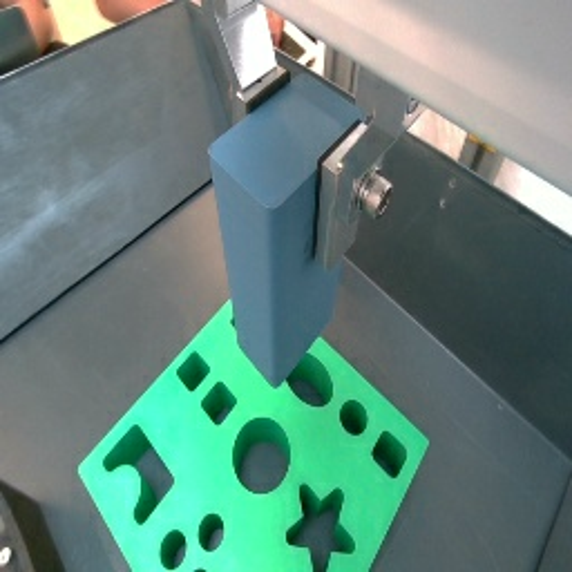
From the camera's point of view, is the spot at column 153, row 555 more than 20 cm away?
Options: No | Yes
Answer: Yes
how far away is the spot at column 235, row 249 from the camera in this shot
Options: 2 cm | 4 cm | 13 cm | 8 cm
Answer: 13 cm
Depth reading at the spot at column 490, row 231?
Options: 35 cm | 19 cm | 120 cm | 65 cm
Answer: 35 cm
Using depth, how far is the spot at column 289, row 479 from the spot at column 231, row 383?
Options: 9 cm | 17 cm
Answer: 9 cm
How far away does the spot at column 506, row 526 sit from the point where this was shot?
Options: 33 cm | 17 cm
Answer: 33 cm
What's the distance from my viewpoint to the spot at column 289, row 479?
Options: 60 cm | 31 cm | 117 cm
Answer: 31 cm
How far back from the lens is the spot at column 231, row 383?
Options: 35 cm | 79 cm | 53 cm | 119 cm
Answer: 35 cm
